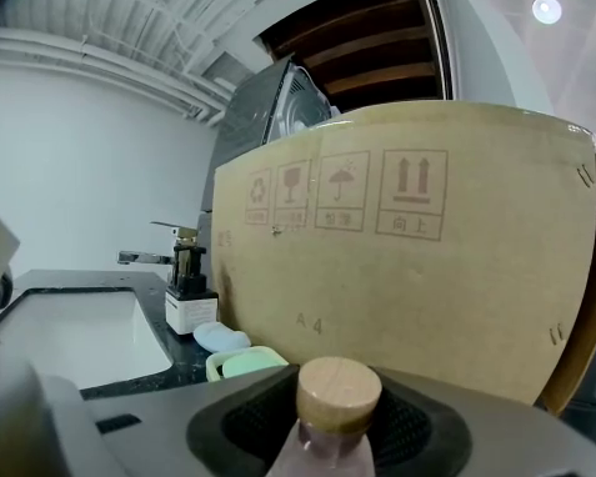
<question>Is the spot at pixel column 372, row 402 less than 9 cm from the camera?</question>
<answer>Yes.</answer>
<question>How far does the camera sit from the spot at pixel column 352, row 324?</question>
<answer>15.3 cm.</answer>
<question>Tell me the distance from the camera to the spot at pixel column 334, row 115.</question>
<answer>111.8 cm.</answer>
